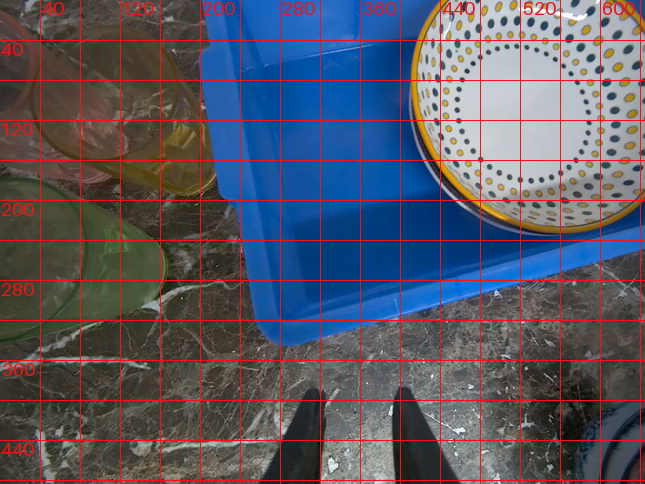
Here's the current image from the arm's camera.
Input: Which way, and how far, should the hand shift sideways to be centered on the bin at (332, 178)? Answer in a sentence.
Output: It comes to 0.7 inches to the left.
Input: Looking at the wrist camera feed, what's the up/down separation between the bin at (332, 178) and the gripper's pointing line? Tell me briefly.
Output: Looks like 1.0 inches up.
